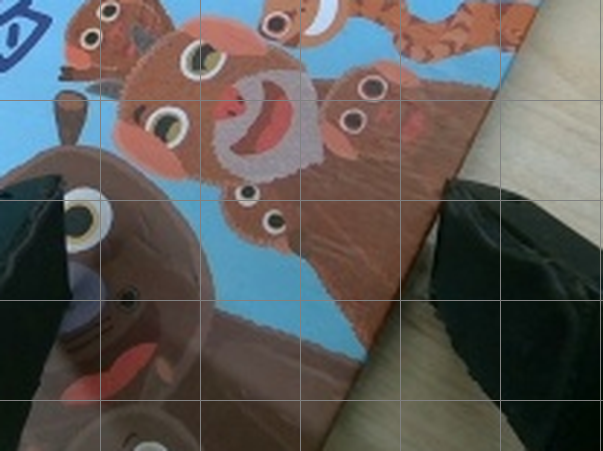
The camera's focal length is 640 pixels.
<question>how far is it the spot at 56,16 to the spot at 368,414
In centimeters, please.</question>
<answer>9.2 cm</answer>
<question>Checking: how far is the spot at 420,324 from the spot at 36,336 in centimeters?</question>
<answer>5.5 cm</answer>
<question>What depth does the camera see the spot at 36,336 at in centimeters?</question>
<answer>7.4 cm</answer>
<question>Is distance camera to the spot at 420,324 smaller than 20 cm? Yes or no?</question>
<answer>yes</answer>
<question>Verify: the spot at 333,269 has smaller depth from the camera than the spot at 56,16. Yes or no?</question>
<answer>yes</answer>
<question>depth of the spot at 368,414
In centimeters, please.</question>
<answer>10.4 cm</answer>
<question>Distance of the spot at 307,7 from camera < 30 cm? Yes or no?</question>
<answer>yes</answer>
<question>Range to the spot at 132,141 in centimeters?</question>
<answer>10.4 cm</answer>
